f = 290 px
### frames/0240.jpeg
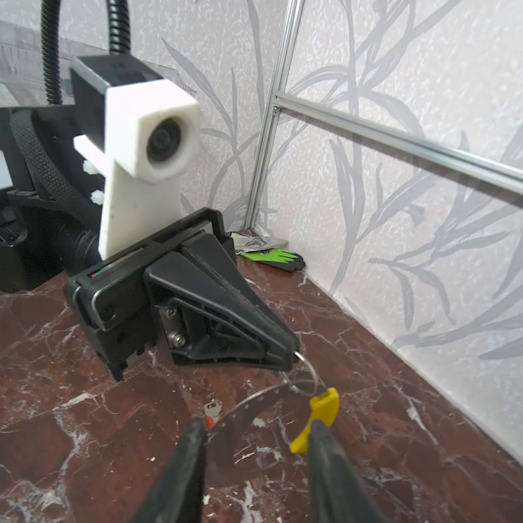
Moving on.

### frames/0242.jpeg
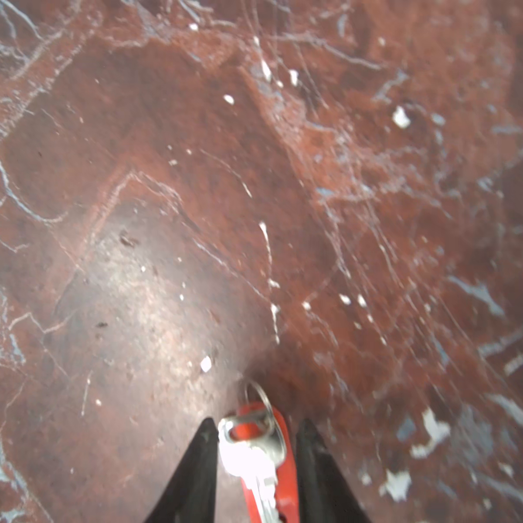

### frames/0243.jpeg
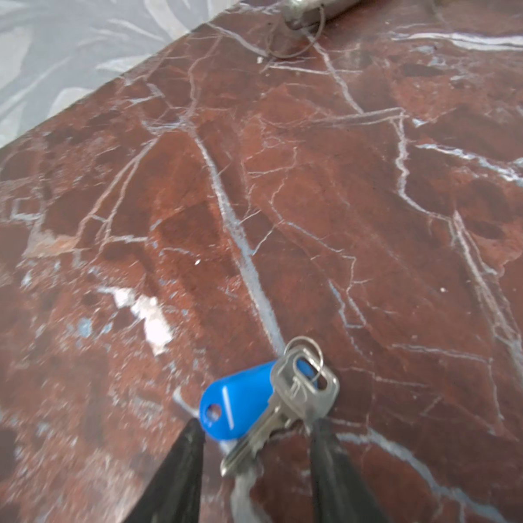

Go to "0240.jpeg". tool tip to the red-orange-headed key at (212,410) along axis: 10 in
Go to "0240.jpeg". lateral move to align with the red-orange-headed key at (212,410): left 2 in
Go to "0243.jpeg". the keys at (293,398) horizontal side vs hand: right
